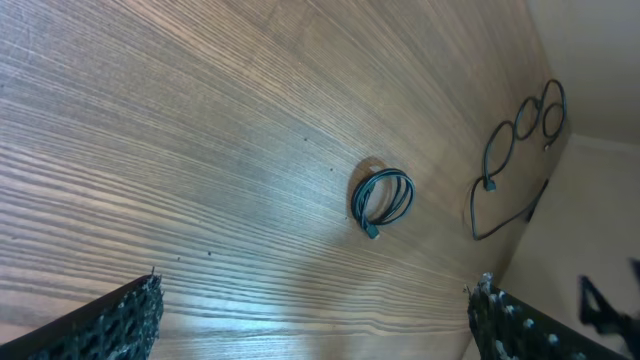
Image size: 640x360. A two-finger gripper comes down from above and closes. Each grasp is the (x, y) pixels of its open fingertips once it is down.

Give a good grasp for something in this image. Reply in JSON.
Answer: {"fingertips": [[389, 181], [398, 161]]}

